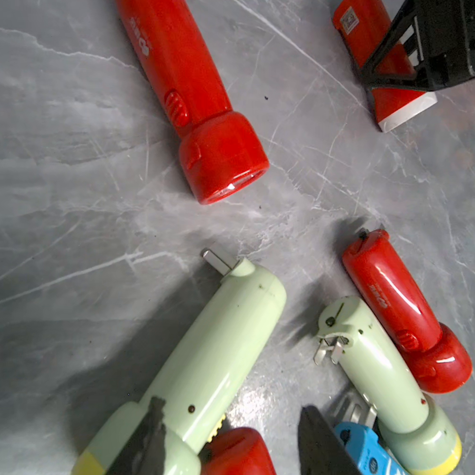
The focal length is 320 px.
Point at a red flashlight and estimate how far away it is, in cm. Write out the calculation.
Pixel: (220, 154)
Edge pixels: (153, 89), (213, 63)
Apparent span = sqrt((213 - 153)^2 + (89 - 63)^2) = 65 px
Physical span: about 3.4 cm
Distance from the camera = focal length * physical span / apparent span = 320 * 3.4 / 65 = 16.7 cm
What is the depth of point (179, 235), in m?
0.18
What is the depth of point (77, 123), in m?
0.16
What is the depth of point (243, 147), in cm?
16.4
